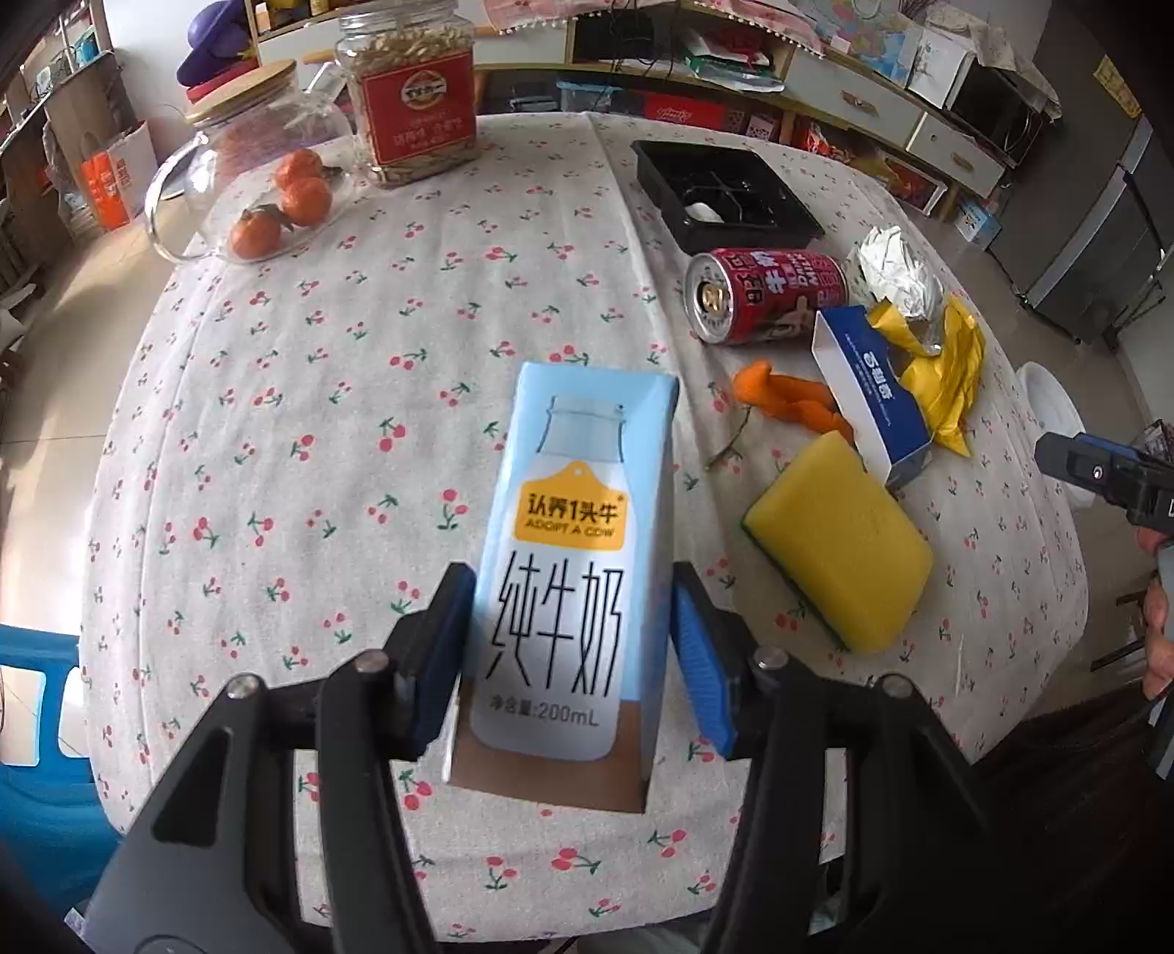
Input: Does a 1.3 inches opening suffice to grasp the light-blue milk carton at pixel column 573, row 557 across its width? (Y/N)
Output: N
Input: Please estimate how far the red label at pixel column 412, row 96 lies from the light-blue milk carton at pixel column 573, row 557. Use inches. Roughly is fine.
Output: 12 inches
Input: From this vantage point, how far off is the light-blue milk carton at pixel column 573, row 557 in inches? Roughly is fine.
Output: 4 inches
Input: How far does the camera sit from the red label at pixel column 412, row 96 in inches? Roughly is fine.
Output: 9 inches
